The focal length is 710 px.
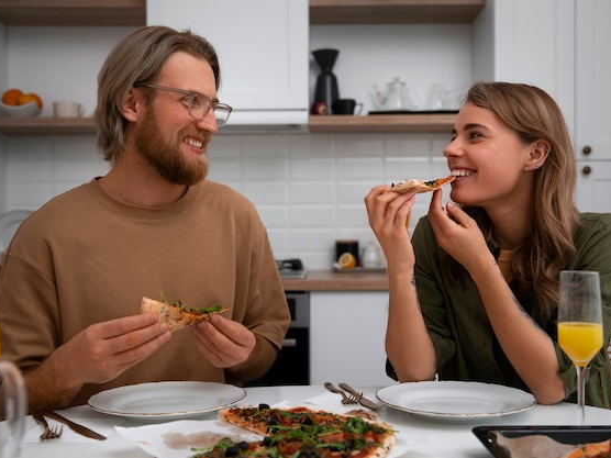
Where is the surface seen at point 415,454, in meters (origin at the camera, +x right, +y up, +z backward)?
(0.18, -0.36, -1.14)

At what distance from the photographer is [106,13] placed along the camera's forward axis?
370 centimetres

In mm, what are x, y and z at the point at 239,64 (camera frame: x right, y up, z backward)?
(-327, 811, -3479)

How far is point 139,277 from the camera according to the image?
71.9 inches

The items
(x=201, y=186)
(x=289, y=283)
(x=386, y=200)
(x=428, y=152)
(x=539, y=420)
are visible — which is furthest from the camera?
(x=428, y=152)

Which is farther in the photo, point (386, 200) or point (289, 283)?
point (289, 283)

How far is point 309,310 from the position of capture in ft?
10.5

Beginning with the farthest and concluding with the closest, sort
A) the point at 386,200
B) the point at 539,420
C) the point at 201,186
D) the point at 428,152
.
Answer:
the point at 428,152, the point at 201,186, the point at 386,200, the point at 539,420

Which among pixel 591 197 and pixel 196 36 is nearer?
pixel 196 36

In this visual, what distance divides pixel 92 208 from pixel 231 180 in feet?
6.64

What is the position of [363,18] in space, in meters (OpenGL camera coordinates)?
(0.31, 1.12, -3.75)

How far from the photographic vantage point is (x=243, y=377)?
1.94 m

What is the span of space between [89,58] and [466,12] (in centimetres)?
206

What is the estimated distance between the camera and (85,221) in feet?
6.06

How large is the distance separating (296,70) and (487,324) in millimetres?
2034

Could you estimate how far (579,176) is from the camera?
3.47 metres

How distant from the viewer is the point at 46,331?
1726 mm

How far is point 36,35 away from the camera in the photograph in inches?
154

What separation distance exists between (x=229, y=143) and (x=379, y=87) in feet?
2.91

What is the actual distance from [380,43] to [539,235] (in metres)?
2.34

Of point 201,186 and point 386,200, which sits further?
point 201,186

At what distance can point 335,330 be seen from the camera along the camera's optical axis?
10.6ft

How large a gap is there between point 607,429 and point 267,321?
3.50ft
